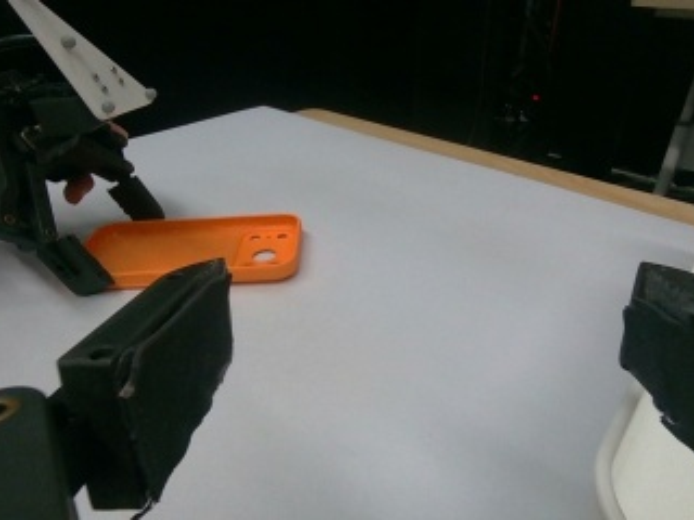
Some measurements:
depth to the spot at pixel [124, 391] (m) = 0.062
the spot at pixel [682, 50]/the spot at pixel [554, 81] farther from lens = spot at pixel [554, 81]
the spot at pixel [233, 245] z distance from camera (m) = 0.352
